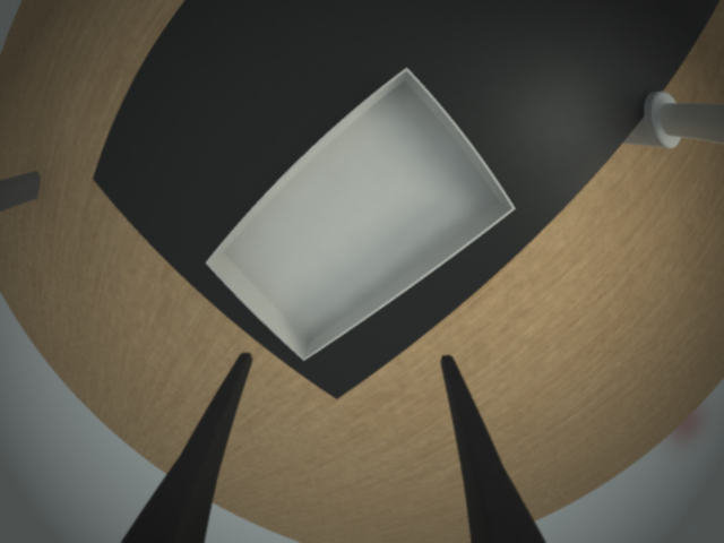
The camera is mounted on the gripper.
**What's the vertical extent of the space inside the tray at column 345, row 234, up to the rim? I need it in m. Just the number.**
0.043

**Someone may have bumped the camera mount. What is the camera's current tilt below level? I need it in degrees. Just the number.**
67

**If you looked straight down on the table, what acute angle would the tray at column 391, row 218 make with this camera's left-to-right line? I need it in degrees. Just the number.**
41

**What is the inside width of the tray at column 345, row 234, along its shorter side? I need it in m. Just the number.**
0.186

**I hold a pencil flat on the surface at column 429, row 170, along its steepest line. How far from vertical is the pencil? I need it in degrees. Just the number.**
90

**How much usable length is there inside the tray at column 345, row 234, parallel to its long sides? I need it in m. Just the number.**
0.332

